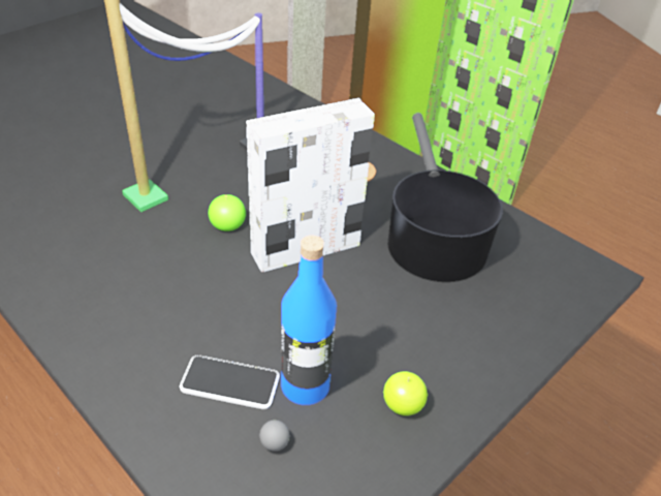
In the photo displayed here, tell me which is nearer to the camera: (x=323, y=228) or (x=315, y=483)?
(x=315, y=483)

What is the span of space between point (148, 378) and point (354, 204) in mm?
478

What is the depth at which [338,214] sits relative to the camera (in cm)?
120.5

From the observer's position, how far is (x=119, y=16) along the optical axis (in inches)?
42.97

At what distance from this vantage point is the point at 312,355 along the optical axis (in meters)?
0.93

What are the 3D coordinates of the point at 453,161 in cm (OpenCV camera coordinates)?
(53.6, -37.5, 287.1)

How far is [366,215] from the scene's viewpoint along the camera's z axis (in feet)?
4.45

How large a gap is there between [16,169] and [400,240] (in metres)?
0.86

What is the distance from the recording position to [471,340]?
1122 mm

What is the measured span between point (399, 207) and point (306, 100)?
0.54 metres

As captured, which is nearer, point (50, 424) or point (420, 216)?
point (420, 216)

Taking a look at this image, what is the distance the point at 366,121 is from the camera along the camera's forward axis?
3.582 feet

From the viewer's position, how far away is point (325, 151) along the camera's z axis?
3.593 feet

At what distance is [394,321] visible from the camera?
45.00 inches

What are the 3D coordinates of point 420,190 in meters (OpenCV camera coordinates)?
(0.180, -0.114, 1.313)

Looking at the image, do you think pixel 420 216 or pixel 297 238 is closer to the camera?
pixel 297 238

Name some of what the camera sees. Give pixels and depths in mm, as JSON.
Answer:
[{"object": "pot", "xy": [443, 214], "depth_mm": 1356}, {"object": "phone", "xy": [230, 381], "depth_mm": 1018}, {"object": "ball", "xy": [274, 435], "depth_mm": 918}, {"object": "box", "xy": [308, 180], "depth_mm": 1119}]

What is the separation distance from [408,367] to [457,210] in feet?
1.32
